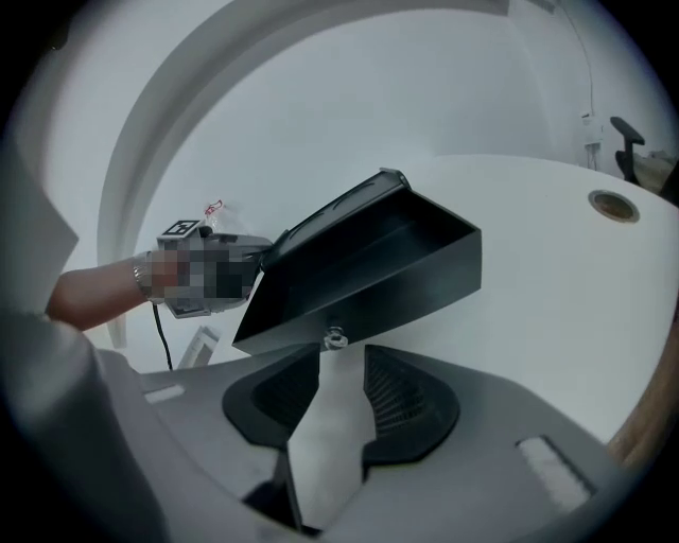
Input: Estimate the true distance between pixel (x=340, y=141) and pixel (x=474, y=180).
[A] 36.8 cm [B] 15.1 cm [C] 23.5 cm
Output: [A] 36.8 cm
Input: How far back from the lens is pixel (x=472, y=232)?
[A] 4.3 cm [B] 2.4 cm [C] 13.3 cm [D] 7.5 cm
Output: [D] 7.5 cm
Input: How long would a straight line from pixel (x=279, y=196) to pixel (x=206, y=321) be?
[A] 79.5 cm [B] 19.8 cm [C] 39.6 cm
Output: [A] 79.5 cm
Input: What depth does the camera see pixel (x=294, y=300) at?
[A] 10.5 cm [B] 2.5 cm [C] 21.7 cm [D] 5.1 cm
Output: [C] 21.7 cm
